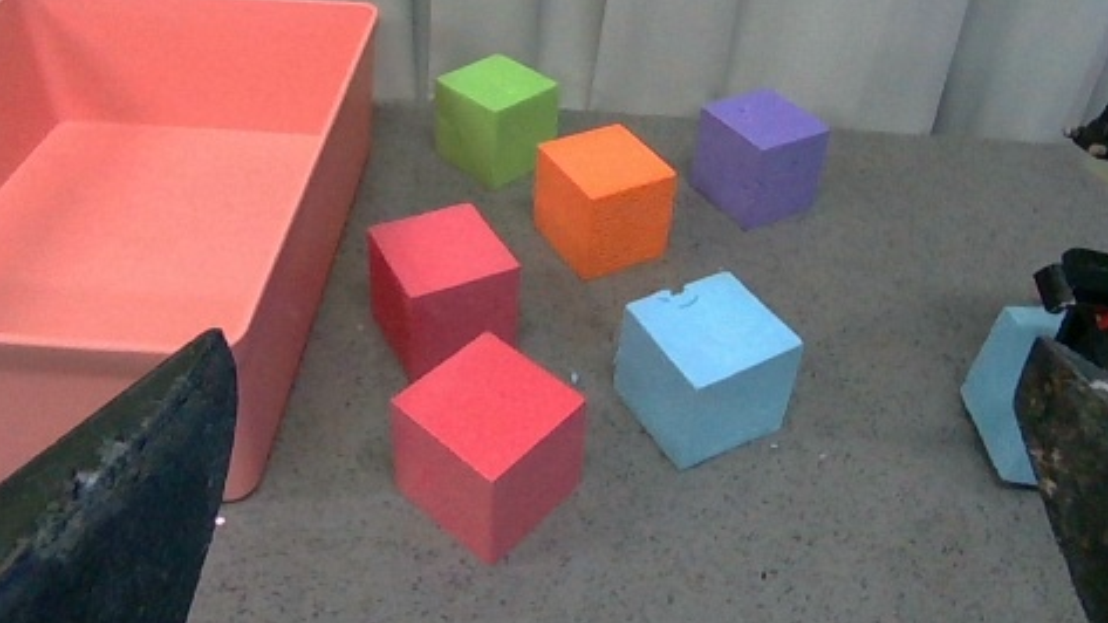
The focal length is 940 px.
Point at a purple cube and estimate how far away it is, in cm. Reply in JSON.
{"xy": [760, 148], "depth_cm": 57.2}
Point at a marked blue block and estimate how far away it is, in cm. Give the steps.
Location: (708, 359)
Endpoints: (625, 399), (792, 330)
Span in the image = √((792 − 625)² + (399 − 330)²) = 181 px
Physical span ≈ 8.8 cm
Depth = focal length × physical span ÷ span in the image = 940 × 8.8 ÷ 181 = 45.7 cm
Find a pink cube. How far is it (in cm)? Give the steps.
Location: (490, 429)
Endpoints: (421, 507), (552, 376)
Span in the image = √((552 − 421)² + (507 − 376)²) = 185 px
Physical span ≈ 8.0 cm
Depth = focal length × physical span ÷ span in the image = 940 × 8.0 ÷ 185 = 40.6 cm
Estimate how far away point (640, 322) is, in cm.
43.8
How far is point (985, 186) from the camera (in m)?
0.670
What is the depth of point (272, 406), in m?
0.420
